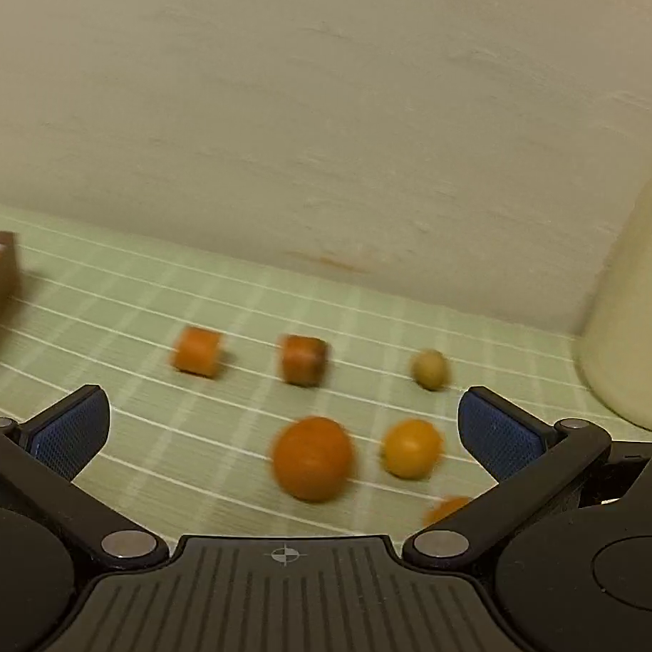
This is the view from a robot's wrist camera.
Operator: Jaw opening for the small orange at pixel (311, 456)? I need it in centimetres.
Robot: About 4.0 centimetres
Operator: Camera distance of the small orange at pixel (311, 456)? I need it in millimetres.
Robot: About 246 millimetres
